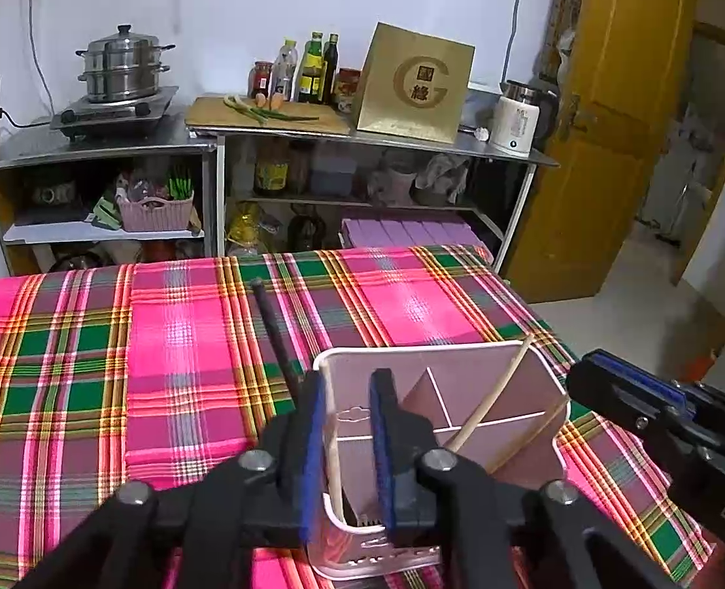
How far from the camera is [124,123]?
0.820 metres

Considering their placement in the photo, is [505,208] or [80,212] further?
[505,208]

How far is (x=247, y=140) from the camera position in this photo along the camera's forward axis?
123.1 cm

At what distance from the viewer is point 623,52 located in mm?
1099

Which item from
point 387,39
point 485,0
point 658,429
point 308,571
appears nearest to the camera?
point 658,429

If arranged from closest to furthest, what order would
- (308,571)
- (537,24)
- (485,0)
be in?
(308,571), (485,0), (537,24)

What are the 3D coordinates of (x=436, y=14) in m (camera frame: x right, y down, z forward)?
(0.292, -1.047, 1.232)

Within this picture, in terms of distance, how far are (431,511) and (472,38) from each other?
1.689 meters

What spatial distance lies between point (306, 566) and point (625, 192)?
6.497 ft

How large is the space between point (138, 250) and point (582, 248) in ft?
6.062

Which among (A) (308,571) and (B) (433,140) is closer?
(A) (308,571)

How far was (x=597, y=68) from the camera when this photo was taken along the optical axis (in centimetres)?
112.1

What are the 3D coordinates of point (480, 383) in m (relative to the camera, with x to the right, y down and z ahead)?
(0.081, 0.061, 0.262)

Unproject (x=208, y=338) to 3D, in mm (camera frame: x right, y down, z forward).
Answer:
(-156, 46, 389)

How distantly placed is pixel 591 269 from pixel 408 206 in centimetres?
107.2

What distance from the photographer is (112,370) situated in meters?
0.327

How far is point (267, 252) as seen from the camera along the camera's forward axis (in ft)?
4.768

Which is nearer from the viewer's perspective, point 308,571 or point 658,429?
point 658,429

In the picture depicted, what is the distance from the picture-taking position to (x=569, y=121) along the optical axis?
1.225 m

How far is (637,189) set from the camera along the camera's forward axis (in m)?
1.601

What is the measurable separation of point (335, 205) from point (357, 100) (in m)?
0.463

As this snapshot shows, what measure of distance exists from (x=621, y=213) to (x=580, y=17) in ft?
3.279

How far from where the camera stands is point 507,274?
5.218ft
